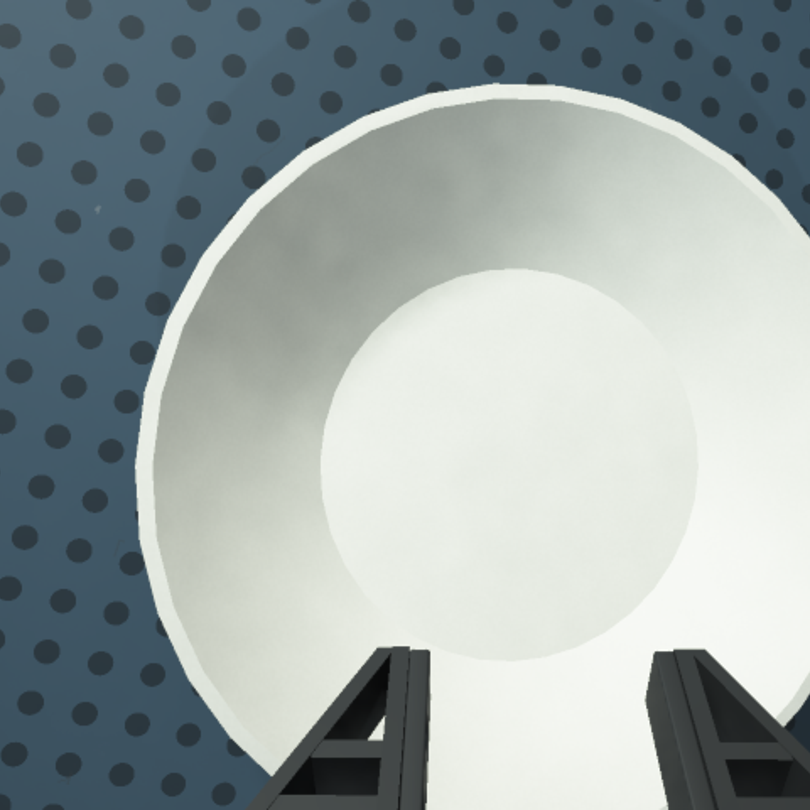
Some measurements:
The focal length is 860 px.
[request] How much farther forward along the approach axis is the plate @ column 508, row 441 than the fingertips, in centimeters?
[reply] 9.3 cm
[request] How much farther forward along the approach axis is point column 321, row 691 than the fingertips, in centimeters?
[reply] 4.9 cm
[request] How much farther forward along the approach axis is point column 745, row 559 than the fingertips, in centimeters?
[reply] 8.3 cm
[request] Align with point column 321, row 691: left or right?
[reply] left
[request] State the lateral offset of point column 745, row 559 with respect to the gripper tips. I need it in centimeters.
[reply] right: 5.7 cm
